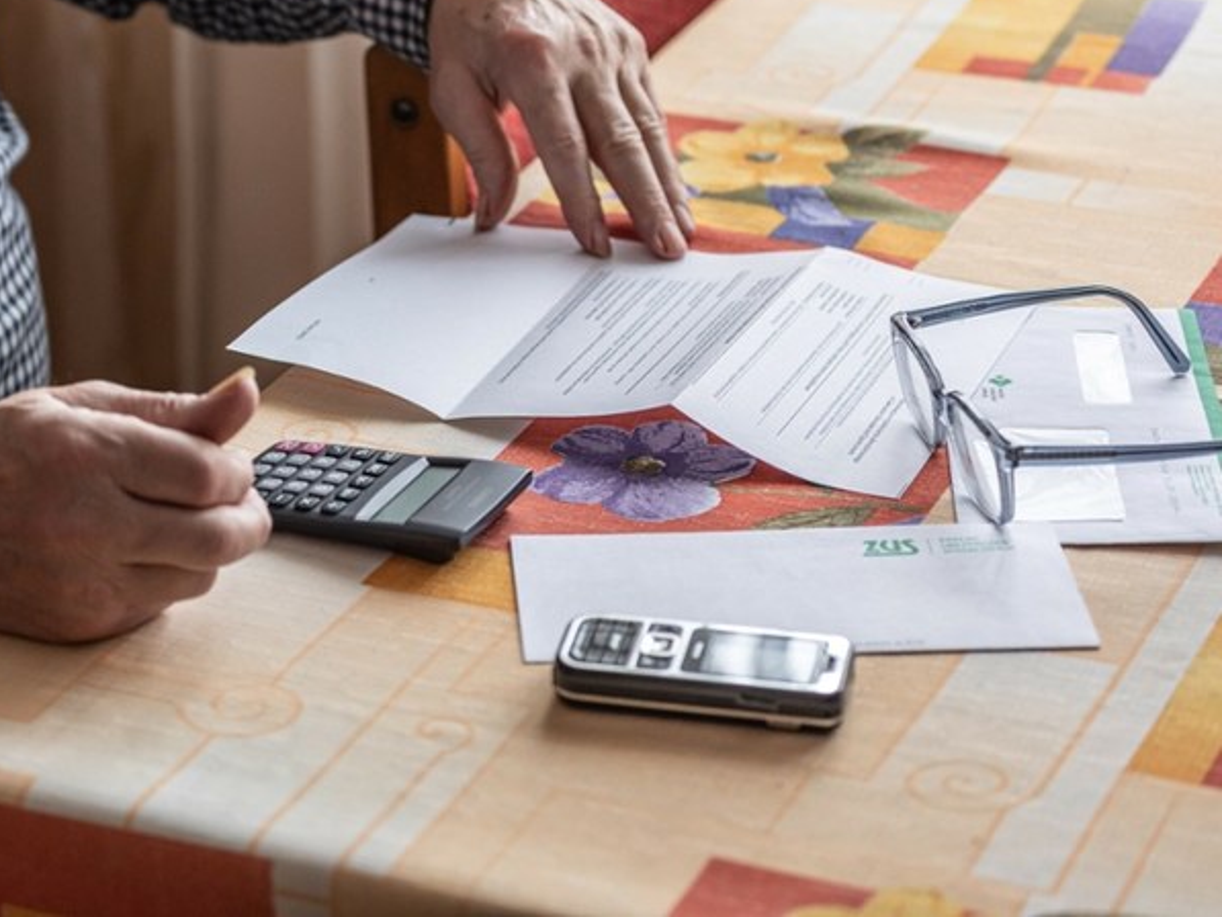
the mobile phone at x=707, y=670 to the eyeglass lens at x=915, y=389 straight line:
21.7 centimetres.
viewer distance to the eyeglass lens at x=915, y=389:
123.5 centimetres.
the white document at x=637, y=340 z distance from camera:
130.3 centimetres.
viewer distance to the white envelope at x=817, y=586:
112.8 centimetres.
3D dist the spot at x=1004, y=604 to the white envelope at x=817, y=586:
6.5 centimetres.
